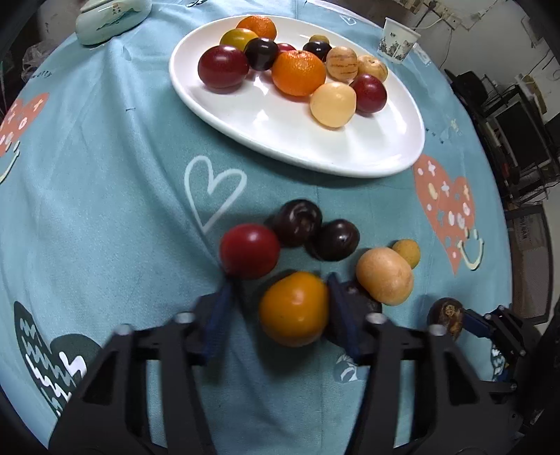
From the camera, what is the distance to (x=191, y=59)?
136 millimetres

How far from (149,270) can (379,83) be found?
238 millimetres

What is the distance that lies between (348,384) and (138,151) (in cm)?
22.2

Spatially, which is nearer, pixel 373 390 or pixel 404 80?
pixel 373 390

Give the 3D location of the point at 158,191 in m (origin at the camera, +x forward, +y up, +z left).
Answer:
(0.116, 0.018, 0.074)

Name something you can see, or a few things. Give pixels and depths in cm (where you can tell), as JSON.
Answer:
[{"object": "dark brown mangosteen", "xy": [446, 315], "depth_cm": 11.6}, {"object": "small yellow fruit", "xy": [406, 252], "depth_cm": 13.6}, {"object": "tan pear-melon", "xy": [384, 276], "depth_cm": 11.1}, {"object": "paper cup", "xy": [397, 41]}, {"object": "red plum", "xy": [249, 250], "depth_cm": 10.0}, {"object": "orange-yellow fruit", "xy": [294, 308], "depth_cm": 9.9}]

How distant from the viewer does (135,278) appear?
4.13 inches

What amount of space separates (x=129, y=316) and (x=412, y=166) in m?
0.272

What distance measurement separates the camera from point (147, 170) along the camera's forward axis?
0.381ft

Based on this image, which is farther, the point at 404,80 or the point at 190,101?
the point at 404,80

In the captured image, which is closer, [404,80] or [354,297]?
[354,297]

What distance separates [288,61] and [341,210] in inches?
4.92

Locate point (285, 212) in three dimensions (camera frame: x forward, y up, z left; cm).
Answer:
(12.1, 0.5, -0.3)

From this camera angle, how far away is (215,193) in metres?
0.130

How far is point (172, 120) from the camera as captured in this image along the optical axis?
13.5 centimetres

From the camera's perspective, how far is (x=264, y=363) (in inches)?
4.36

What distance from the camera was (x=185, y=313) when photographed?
0.255 ft

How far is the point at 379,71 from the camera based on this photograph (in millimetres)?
185
